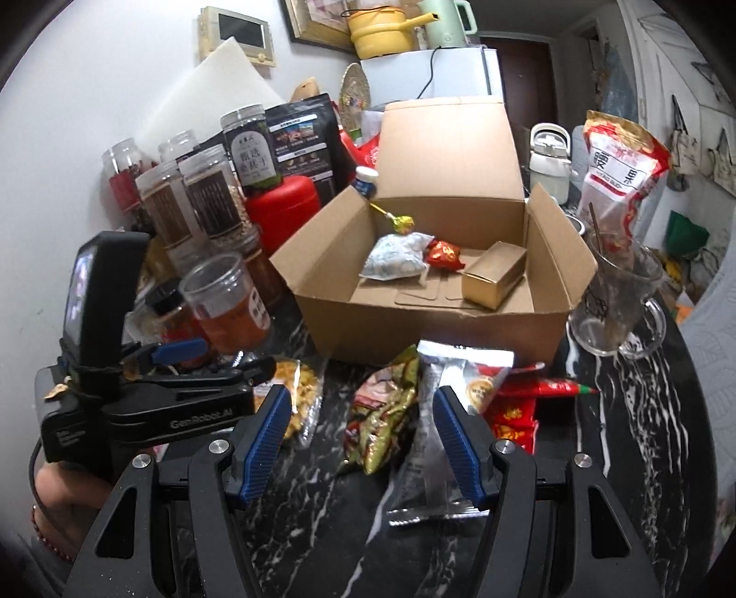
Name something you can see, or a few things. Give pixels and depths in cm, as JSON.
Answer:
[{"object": "gold-green packet", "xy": [384, 410], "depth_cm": 17.6}, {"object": "silver packet", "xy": [433, 465], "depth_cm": 13.3}]

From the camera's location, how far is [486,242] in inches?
15.23

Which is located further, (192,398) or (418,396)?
(418,396)

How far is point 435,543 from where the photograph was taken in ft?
0.473

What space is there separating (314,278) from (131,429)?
22.1 centimetres

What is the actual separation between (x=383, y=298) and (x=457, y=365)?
0.641ft

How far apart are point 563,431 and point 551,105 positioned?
3996mm

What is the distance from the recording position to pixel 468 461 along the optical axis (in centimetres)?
7.2

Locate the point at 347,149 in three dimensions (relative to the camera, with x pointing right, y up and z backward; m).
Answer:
(-0.023, 0.267, -0.405)

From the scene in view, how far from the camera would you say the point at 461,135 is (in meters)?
0.376

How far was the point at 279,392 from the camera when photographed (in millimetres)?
106

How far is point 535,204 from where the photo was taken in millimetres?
288

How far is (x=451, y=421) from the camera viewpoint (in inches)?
3.64

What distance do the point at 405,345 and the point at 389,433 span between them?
0.288 feet

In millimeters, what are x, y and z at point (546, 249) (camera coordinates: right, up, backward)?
(188, 66, -241)

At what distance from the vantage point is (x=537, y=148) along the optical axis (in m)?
0.449

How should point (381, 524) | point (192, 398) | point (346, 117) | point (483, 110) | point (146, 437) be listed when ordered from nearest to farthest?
1. point (146, 437)
2. point (192, 398)
3. point (381, 524)
4. point (483, 110)
5. point (346, 117)

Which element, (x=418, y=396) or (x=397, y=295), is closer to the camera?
(x=418, y=396)
